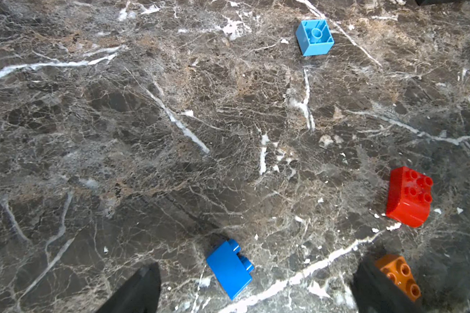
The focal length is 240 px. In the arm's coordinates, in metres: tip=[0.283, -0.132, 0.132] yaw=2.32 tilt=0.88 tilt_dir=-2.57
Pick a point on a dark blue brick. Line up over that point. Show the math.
Dark blue brick: pixel (230, 269)
Where the gripper would land: (228, 259)
Gap right in the image ~ 0.002 m
Gap up in the image ~ -0.007 m
Image right, in the arm's axes = (cos(yaw), sin(yaw)) = (cos(2.32), sin(2.32)) = (-0.681, 0.732)
Image up, in the arm's axes = (-sin(yaw), cos(yaw)) = (-0.732, -0.681)
Move = gap right * image right + gap up * image up = 0.002 * (-0.681, 0.732) + (-0.007) * (-0.732, -0.681) = (0.004, 0.006) m
Goal = tip + move = (0.283, -0.132) + (0.004, 0.006) = (0.287, -0.126) m
Length of the move = sqrt(0.004**2 + 0.006**2) = 0.007 m
Lined up before the move (within 0.02 m)? 0.007 < 0.02, so yes
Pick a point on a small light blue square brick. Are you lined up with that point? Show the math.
Small light blue square brick: pixel (315, 36)
Where the gripper would land: (228, 259)
Gap right in the image ~ 0.091 m
Gap up in the image ~ 0.209 m
Image right, in the arm's axes = (cos(yaw), sin(yaw)) = (cos(2.32), sin(2.32)) = (-0.681, 0.732)
Image up, in the arm's axes = (-sin(yaw), cos(yaw)) = (-0.732, -0.681)
Move = gap right * image right + gap up * image up = 0.091 * (-0.681, 0.732) + 0.209 * (-0.732, -0.681) = (-0.215, -0.076) m
Goal = tip + move = (0.283, -0.132) + (-0.215, -0.076) = (0.068, -0.208) m
Length of the move = sqrt((-0.215)**2 + (-0.076)**2) = 0.228 m
Lined up (within 0.02 m)? 0.228 >= 0.02, so no
